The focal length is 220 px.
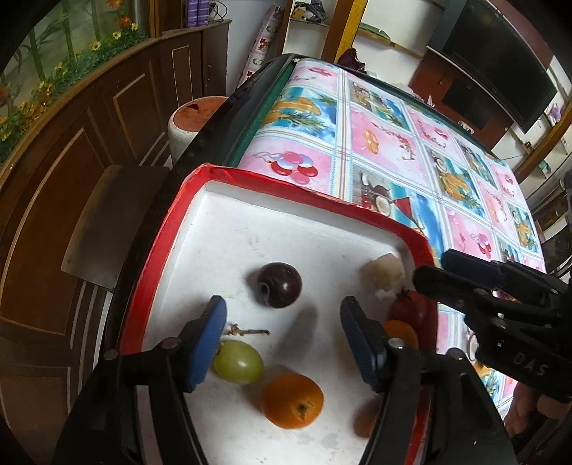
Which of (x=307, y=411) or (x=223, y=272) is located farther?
(x=223, y=272)

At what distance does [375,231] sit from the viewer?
17.2 cm

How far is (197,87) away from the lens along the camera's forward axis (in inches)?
37.76

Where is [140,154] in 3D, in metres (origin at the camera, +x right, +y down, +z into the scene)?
(-0.703, -0.429, 0.851)

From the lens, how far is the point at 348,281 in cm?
15.8

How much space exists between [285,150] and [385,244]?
130mm

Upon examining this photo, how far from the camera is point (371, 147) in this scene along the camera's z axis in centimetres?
24.6

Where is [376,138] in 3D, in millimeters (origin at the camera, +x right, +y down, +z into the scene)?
(128, -142, 260)

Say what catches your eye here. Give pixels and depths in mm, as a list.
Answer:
- red tomato (411,308): 132 mm
- dark plum (280,284): 122 mm
- green grape (238,361): 100 mm

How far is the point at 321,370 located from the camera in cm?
12.6

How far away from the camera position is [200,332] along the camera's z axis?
0.263 ft

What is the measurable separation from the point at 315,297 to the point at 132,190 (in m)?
0.560

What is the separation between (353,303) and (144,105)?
1.138 meters

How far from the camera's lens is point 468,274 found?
0.116 metres

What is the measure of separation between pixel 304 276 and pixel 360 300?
47 millimetres

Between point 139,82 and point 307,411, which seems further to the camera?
point 139,82

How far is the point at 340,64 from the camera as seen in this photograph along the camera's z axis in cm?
98.5

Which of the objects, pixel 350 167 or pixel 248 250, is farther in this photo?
pixel 350 167
